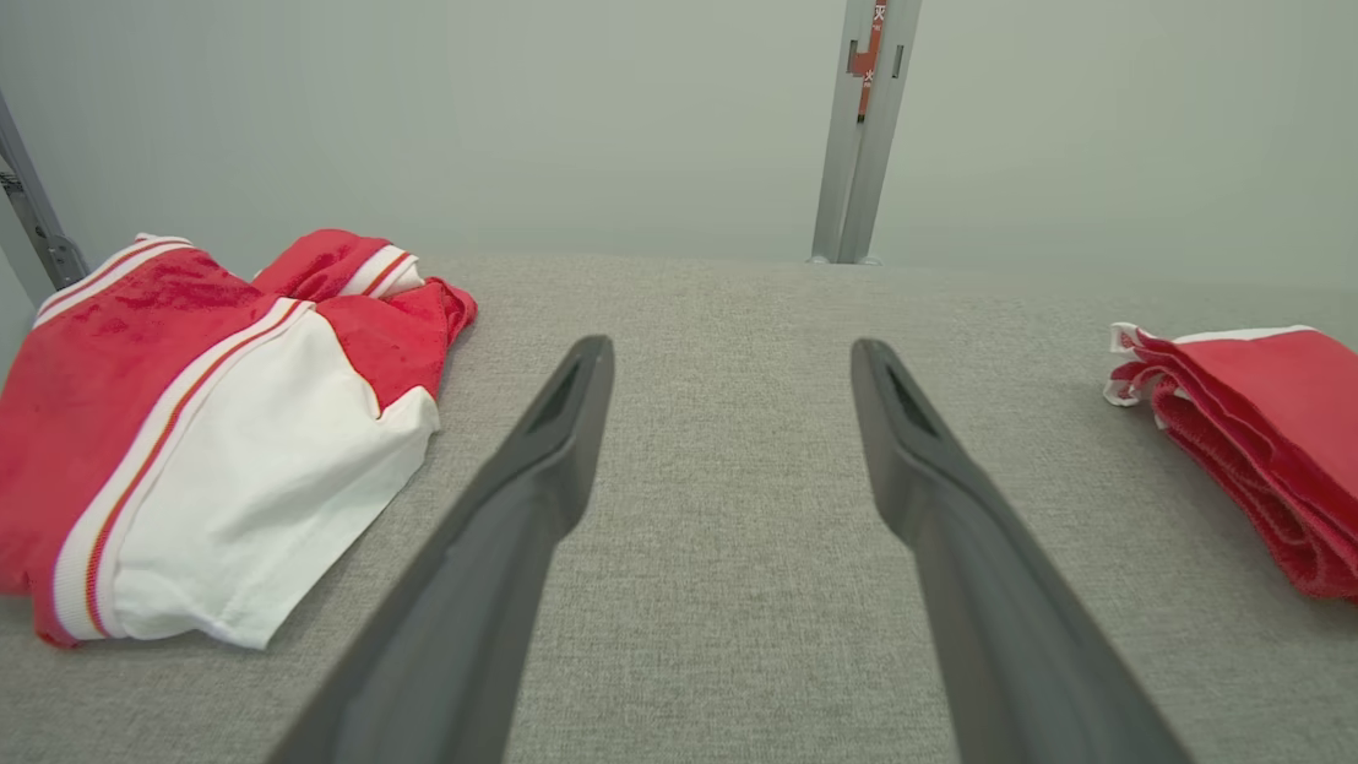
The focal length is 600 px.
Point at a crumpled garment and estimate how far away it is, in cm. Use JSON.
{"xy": [174, 432], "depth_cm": 21.3}
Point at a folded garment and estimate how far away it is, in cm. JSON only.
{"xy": [1314, 455], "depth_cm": 21.4}
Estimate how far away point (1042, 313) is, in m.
0.404
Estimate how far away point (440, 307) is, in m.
0.334
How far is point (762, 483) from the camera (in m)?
0.256
